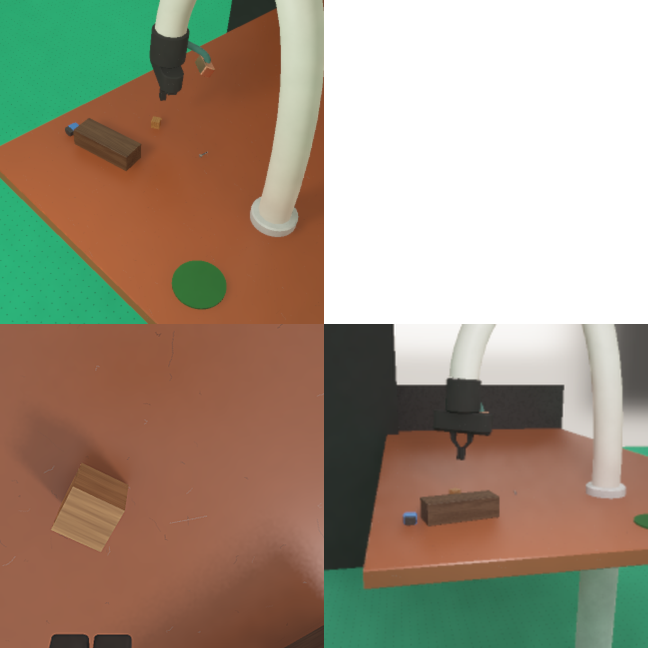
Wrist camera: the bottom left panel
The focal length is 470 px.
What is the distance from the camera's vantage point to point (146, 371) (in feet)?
0.514

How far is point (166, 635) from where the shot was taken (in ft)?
0.687

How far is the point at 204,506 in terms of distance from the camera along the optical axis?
180 mm

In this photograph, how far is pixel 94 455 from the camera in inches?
6.71

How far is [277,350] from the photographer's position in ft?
0.506

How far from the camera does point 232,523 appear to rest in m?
0.183

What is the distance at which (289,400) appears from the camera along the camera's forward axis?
161mm

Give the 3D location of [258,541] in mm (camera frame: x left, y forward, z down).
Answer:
(-37, 187, 21)

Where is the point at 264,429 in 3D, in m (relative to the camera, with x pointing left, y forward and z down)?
(-0.035, 0.166, -0.020)

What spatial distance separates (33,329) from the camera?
150 millimetres

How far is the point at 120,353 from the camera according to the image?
154mm

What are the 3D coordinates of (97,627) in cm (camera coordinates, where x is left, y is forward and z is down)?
(2.8, 20.8, 6.2)
